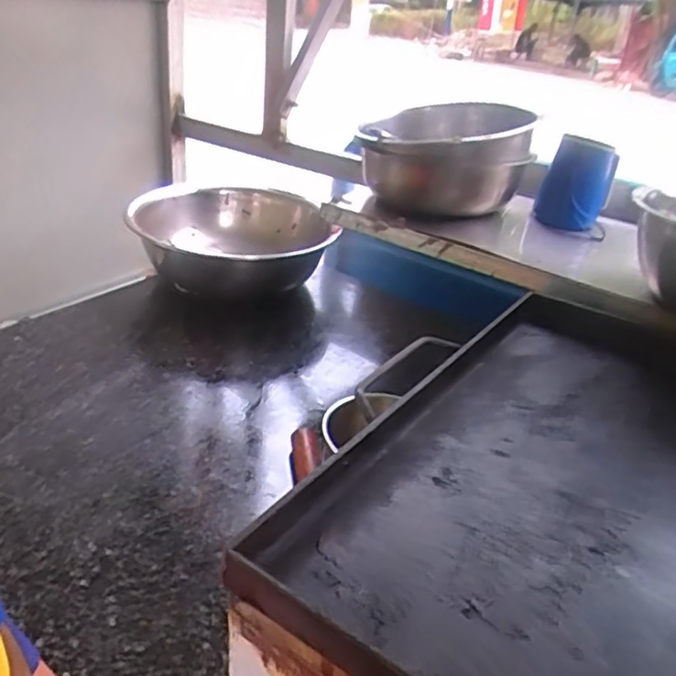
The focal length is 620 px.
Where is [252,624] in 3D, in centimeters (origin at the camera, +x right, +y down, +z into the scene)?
(-4.6, 15.5, 33.8)

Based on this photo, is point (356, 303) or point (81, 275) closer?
point (356, 303)

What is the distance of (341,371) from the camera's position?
89.6 centimetres

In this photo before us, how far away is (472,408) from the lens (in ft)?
1.740

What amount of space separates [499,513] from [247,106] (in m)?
0.987

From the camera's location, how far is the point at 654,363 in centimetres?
59.3

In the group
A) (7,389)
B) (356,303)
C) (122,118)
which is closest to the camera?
(7,389)

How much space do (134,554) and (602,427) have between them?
0.433m

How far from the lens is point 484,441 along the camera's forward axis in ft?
1.613

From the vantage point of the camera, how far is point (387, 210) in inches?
34.63

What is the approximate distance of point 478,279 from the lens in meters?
1.190

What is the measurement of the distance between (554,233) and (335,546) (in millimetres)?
625

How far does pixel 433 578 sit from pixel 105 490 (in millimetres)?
404

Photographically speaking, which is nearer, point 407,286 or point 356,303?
point 356,303

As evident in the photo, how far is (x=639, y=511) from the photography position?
1.416 feet

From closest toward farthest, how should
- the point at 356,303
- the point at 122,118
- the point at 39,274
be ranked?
the point at 356,303, the point at 122,118, the point at 39,274

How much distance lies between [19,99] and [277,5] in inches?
21.13

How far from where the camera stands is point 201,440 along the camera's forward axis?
728mm

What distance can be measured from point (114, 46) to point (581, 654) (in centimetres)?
121.4

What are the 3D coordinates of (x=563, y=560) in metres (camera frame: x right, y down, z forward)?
(0.141, 0.138, 0.388)

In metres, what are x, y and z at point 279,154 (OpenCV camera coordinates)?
(-0.111, -0.349, 1.186)

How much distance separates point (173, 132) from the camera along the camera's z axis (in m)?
1.316

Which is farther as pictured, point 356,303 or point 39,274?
point 39,274
